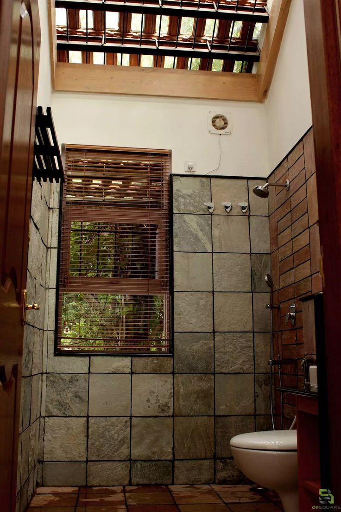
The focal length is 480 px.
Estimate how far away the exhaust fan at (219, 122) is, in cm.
376.0
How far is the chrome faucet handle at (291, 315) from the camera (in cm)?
307.0
